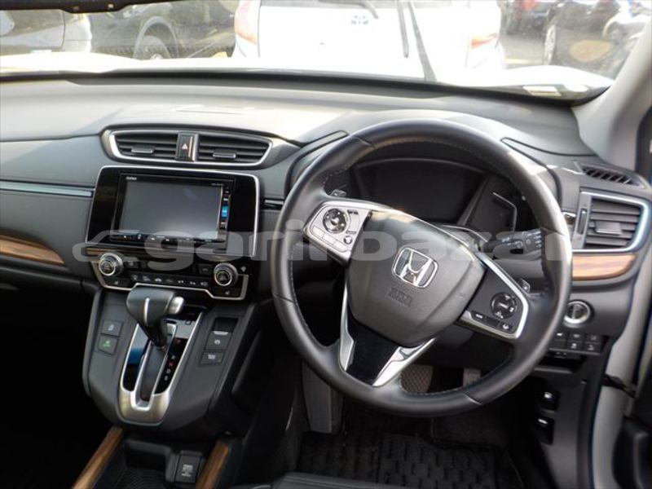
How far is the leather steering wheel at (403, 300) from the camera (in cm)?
72.6
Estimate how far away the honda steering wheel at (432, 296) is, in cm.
72.6
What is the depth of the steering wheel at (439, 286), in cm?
72.6
